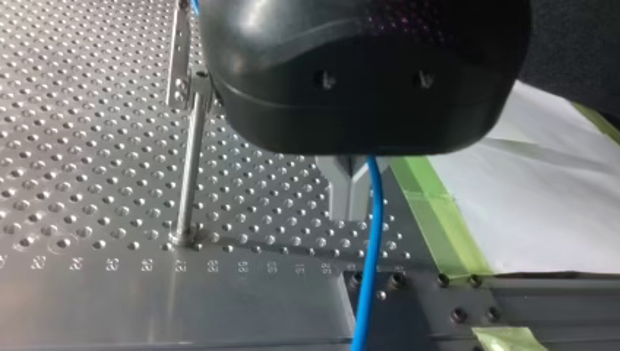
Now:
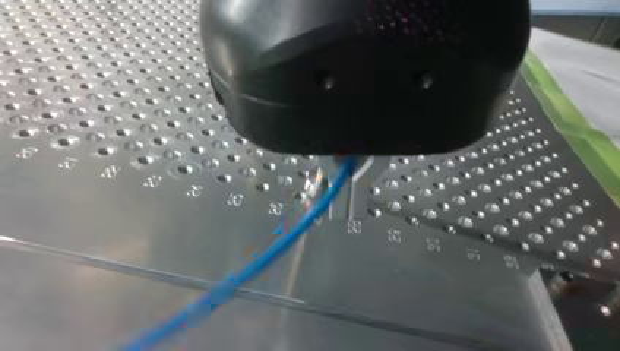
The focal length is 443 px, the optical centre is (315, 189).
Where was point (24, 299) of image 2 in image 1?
out of view
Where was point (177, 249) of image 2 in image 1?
[73, 321]
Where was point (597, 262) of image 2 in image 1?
[385, 254]
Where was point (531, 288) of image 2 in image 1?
[339, 288]
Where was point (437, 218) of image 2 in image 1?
[275, 242]
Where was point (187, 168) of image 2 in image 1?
[65, 241]
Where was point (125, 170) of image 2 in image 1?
[10, 256]
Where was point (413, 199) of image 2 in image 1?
[257, 229]
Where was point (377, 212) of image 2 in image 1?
[230, 248]
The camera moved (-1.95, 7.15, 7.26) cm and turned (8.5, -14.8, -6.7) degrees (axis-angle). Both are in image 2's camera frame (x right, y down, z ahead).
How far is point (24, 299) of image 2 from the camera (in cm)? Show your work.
Same point in image 1: out of view, so can't triangulate
Depth by eye ≈ 15.0 cm
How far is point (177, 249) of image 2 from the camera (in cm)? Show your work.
Same point in image 1: (73, 321)
Lens distortion: small
Without the rotation = (73, 321) rotated by (-8.5, 14.8, 6.7) degrees = (182, 357)
Disparity in y = 357 - 249 = 108 px
Pixels from centre = 357 - 189 = 168 px
Depth = (focal length · move down - pixels from centre · move ahead) / disparity = (443 · 7.15 - 168 · 7.26) / 108 = (3167.45 - 1219.68) / 108 = 1947.77 / 108 = 18.0 cm
